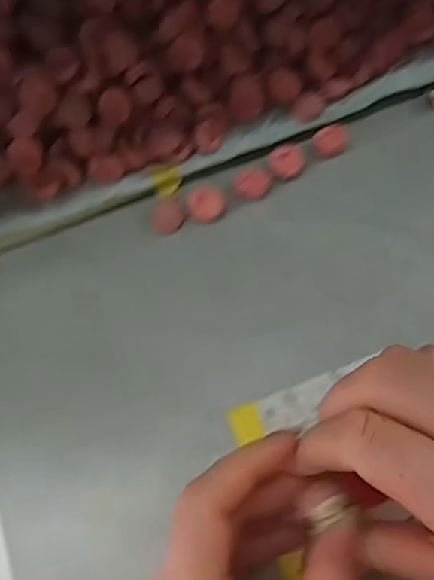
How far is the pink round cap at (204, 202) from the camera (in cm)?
30.3
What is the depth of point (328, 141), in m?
0.314
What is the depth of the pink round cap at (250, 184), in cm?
30.6
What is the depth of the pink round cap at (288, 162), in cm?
31.2
